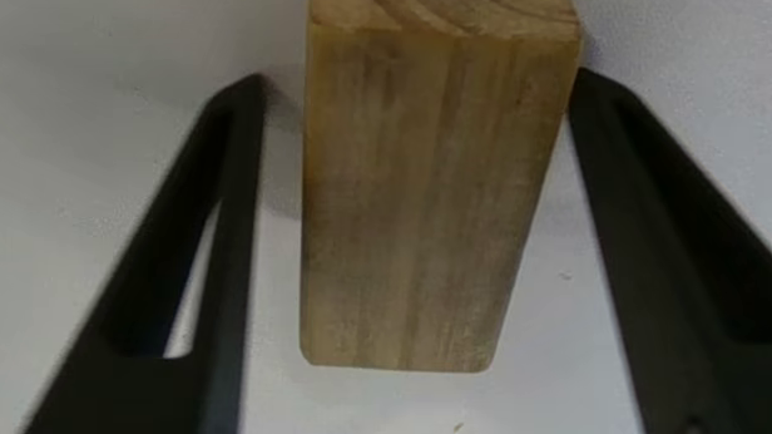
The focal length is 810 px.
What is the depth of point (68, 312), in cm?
15.8
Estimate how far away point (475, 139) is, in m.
0.10
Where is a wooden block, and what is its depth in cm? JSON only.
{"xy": [445, 30], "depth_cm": 9.1}
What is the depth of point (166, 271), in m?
0.10
